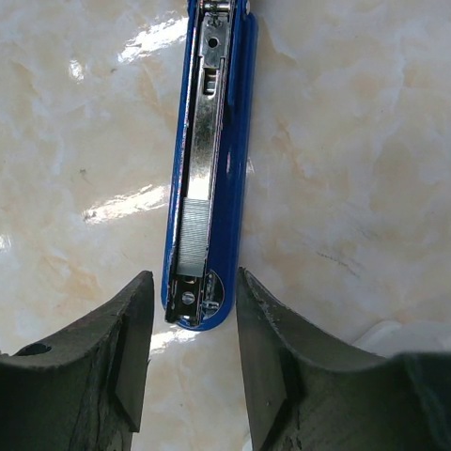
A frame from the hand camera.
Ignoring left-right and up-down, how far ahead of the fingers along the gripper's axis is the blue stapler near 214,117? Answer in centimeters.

5.4cm.

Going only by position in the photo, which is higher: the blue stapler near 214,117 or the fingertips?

The blue stapler near 214,117.

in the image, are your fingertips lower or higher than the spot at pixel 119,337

Higher.

